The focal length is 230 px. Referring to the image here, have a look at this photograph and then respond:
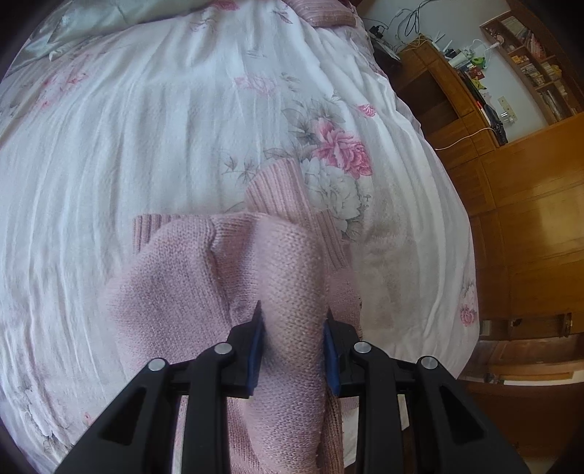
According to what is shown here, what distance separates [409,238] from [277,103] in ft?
1.055

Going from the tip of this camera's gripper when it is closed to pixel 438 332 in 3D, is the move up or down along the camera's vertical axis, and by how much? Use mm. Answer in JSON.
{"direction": "down", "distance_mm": 152}

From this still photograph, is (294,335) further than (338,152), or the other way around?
(338,152)

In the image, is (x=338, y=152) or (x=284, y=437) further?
(x=338, y=152)

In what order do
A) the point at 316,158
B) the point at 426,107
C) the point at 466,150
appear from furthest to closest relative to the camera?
the point at 426,107, the point at 466,150, the point at 316,158

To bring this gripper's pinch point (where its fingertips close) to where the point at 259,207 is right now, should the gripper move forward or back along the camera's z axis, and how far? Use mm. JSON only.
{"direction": "forward", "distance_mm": 46}

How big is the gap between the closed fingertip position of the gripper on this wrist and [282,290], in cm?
2.2

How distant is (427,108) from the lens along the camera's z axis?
1.416 meters

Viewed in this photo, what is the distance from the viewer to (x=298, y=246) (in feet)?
0.398

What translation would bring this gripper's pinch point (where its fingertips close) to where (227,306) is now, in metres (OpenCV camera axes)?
(-0.049, 0.011, 0.033)

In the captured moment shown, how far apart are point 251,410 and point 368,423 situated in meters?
0.078

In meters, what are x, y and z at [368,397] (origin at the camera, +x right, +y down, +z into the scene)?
(0.024, 0.047, 0.055)

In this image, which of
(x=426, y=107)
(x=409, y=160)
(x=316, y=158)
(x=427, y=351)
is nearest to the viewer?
(x=316, y=158)

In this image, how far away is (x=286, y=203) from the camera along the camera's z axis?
17.3 centimetres

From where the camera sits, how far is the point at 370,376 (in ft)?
0.206

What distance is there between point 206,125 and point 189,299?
0.712 ft

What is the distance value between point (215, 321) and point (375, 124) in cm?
46.5

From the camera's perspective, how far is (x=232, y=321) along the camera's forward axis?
162 mm

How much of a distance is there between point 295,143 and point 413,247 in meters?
0.275

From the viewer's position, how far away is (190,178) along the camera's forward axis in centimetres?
22.9

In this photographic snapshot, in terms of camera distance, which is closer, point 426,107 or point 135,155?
point 135,155

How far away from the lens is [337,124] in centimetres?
33.9

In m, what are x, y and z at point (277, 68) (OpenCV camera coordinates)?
(-0.027, -0.341, 0.325)

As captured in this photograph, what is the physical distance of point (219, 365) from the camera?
7.1 centimetres

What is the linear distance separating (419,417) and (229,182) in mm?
268

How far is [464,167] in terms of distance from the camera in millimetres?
1155

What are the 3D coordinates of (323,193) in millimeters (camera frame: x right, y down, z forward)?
(44, -74, 300)
